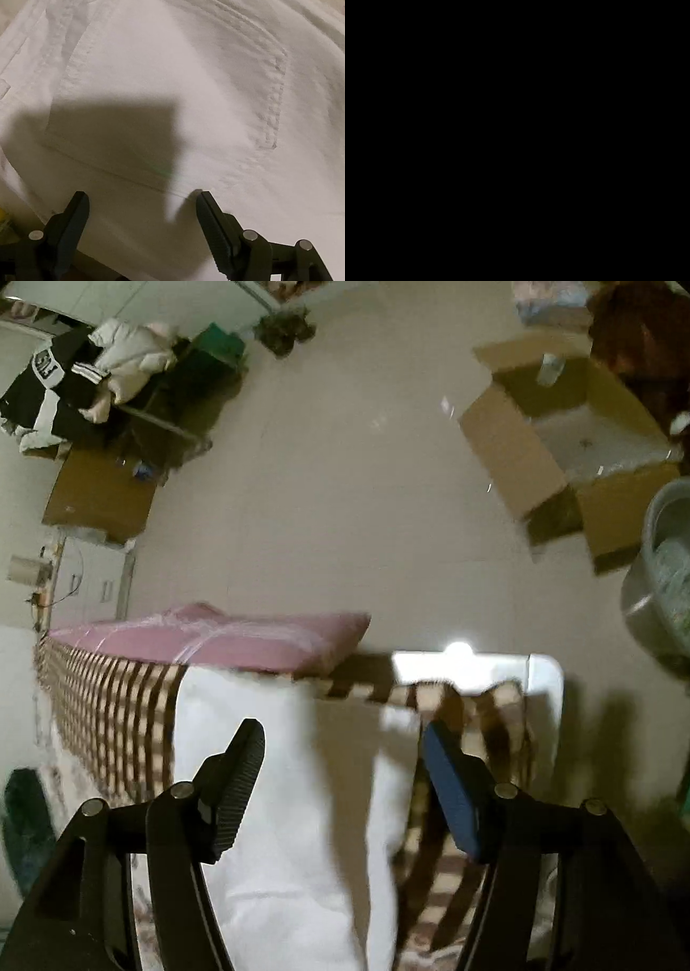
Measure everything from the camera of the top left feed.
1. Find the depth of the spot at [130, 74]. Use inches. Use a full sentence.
The camera sees the spot at [130, 74] at a depth of 4.5 inches.
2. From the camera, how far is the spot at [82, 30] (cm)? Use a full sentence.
The distance between the lens and the spot at [82, 30] is 11.4 centimetres.
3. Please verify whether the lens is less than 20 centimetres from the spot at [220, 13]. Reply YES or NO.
YES.
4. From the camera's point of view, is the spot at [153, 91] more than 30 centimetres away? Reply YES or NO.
NO.
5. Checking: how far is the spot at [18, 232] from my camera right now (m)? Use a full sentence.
The z-distance from the camera to the spot at [18, 232] is 0.615 metres.
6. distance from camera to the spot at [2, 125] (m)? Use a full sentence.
Relative to the camera, the spot at [2, 125] sits at a depth of 0.124 metres.
